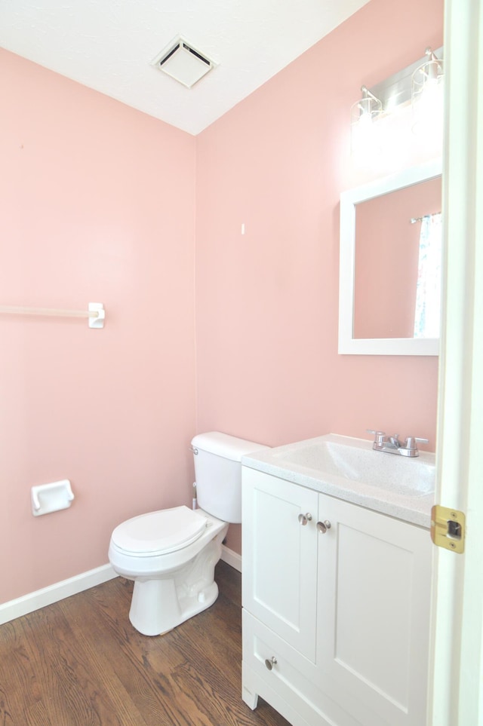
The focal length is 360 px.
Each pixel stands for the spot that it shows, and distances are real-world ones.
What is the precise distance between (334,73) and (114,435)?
196 cm

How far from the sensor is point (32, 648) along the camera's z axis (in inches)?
59.1

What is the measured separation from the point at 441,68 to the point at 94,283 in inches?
65.3

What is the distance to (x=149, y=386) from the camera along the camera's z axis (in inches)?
82.4

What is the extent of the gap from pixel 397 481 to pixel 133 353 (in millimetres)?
1464

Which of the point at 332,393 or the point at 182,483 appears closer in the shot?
the point at 332,393

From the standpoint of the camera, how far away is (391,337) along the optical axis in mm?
1313

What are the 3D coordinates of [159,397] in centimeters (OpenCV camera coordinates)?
(-48, 20, 213)

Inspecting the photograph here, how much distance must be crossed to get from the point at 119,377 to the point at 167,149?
4.42 ft

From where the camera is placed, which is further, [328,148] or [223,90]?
[223,90]

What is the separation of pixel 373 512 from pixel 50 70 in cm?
226

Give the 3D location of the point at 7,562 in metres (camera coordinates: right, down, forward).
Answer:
(-1.06, 0.90, 1.63)

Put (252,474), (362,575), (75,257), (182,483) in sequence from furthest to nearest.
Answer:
(182,483) > (75,257) > (252,474) > (362,575)

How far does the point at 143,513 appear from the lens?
2.07 metres

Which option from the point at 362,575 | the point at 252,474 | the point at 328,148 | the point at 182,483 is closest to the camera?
the point at 362,575

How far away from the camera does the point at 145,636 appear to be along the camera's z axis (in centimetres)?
157

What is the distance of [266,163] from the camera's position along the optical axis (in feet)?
5.80

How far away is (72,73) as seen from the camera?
1.72 metres

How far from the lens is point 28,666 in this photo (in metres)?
1.42

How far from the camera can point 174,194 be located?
2.15 m

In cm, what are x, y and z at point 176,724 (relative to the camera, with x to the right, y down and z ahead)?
(-21, 119, 119)

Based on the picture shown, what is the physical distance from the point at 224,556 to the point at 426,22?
2.51 meters

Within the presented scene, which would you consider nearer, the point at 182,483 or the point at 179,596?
the point at 179,596
